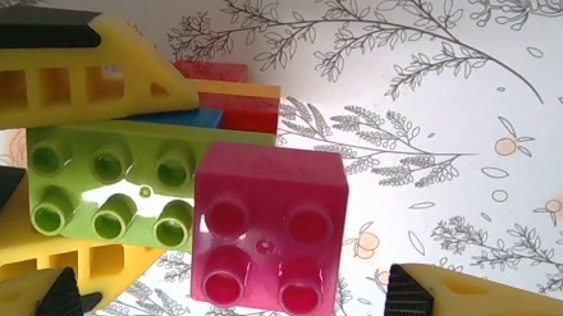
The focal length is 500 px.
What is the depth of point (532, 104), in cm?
21.0
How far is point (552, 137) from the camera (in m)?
0.211
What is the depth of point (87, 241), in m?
0.137
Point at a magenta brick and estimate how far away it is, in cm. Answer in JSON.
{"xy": [271, 228], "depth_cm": 10.3}
